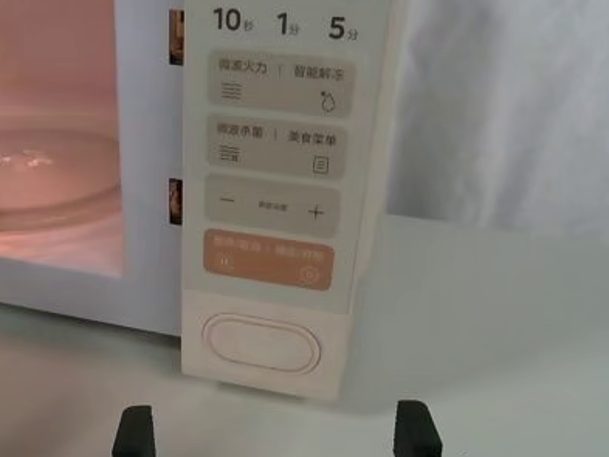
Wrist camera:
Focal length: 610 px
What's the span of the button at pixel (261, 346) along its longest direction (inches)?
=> Roughly 2.2 inches
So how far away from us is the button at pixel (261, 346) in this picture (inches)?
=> Roughly 11.6 inches
